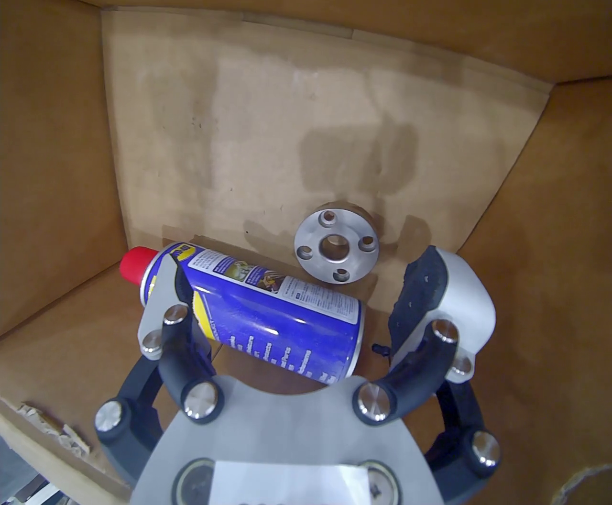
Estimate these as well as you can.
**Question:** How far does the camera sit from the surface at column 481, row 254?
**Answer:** About 12.6 cm.

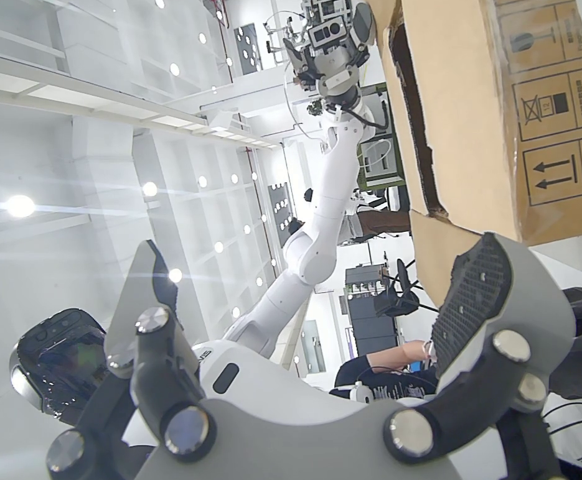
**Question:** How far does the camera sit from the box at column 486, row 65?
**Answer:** About 14.8 cm.

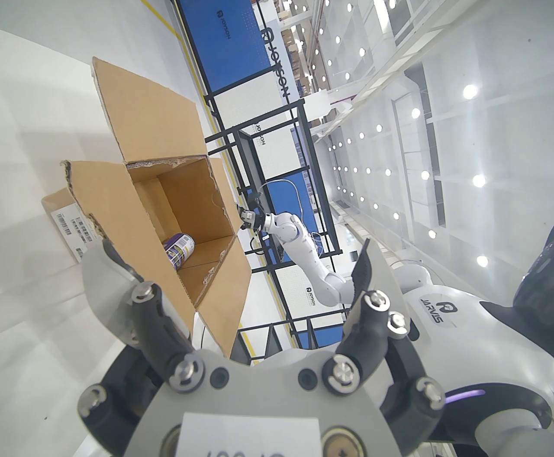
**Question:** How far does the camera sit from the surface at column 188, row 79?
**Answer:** About 256.5 cm.

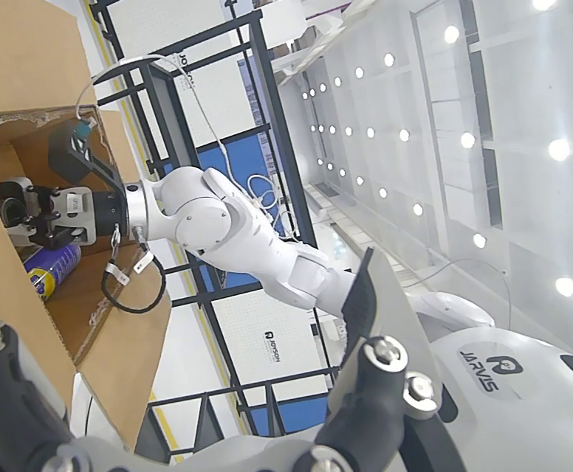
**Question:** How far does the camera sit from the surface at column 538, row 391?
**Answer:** About 42.1 cm.

